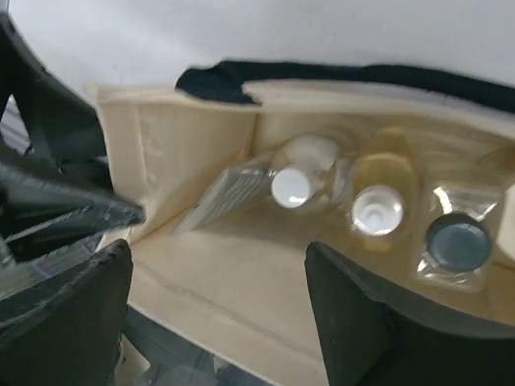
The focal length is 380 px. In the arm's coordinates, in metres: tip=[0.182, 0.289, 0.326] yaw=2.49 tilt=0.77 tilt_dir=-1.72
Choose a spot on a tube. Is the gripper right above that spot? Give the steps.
Tube: pixel (226, 195)
Where the gripper would land: (304, 186)
Error right in the picture ≈ -0.062 m
Error up in the picture ≈ -0.012 m
Picture right, in the arm's axes = (cos(yaw), sin(yaw)) = (cos(2.49), sin(2.49)) = (-0.795, 0.606)
Picture up, in the arm's axes = (-sin(yaw), cos(yaw)) = (-0.606, -0.795)
Move = error right * picture right + error up * picture up = -0.062 * (-0.795, 0.606) + (-0.012) * (-0.606, -0.795) = (0.057, -0.028) m
Goal = tip + move = (0.182, 0.289) + (0.057, -0.028) = (0.239, 0.261) m
Length of the move = sqrt(0.057^2 + (-0.028)^2) = 0.064 m
Lined up (within 0.02 m)? 0.064 >= 0.02, so no
